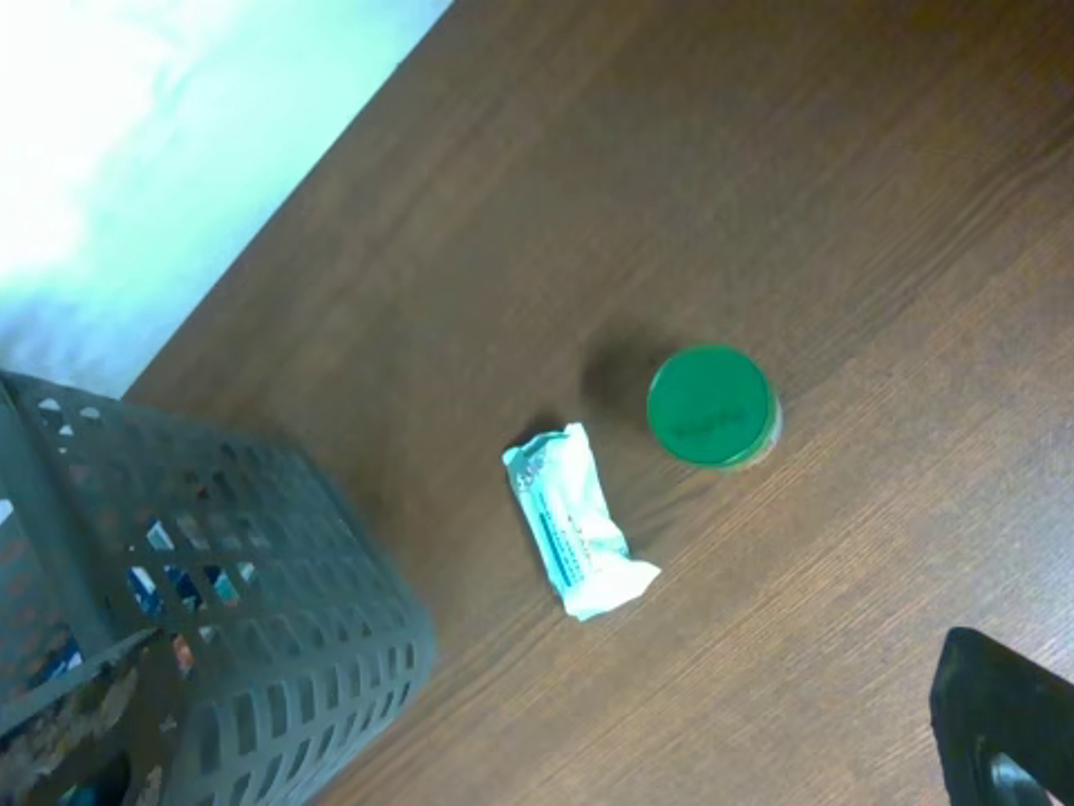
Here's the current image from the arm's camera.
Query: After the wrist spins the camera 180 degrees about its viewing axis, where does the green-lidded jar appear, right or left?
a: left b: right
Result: a
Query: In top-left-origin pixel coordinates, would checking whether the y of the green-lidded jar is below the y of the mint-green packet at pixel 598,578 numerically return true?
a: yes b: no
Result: a
